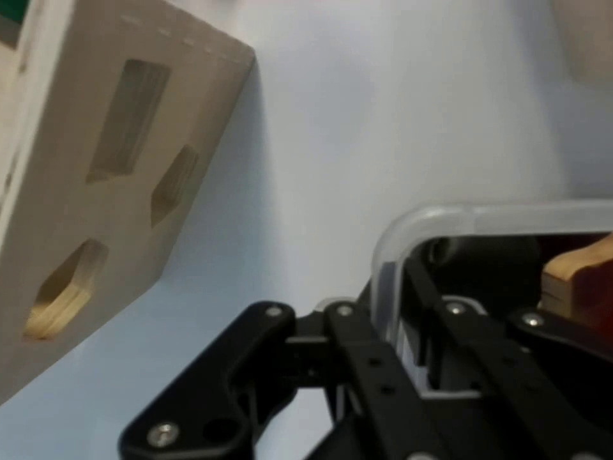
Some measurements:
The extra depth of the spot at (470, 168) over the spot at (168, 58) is eight centimetres.
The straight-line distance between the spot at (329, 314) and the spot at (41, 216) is eight centimetres.
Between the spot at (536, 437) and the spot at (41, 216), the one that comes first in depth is the spot at (536, 437).
